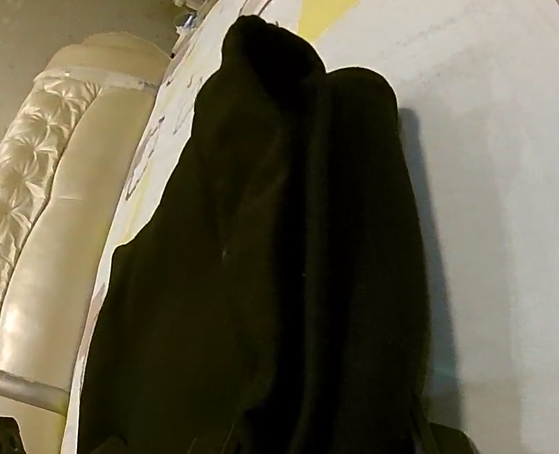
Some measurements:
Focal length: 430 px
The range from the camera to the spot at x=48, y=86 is 1.61 meters.
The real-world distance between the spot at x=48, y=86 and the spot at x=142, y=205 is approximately 1.20 meters.
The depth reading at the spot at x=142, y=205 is 0.85 meters.
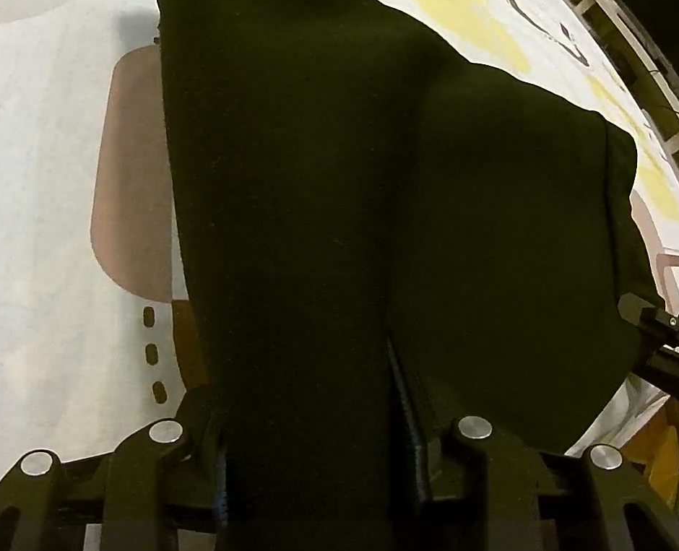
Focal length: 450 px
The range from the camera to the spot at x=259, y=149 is 0.10 meters.
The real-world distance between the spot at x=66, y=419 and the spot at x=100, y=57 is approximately 0.14 meters.
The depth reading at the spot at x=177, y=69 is 0.11 meters.
